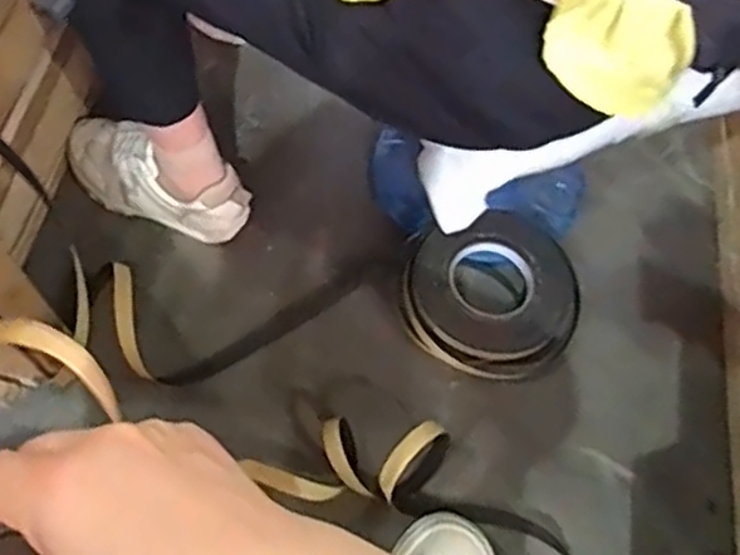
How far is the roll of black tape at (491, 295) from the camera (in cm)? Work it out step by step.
Endpoints: (401, 295), (580, 295)
Real span ≈ 17.5 cm
Span in pixels = 580 - 401 = 179 px
Focal length ≈ 810 px
Depth = focal length * real span / span in pixels = 810 * 17.5 / 179 = 79.2 cm
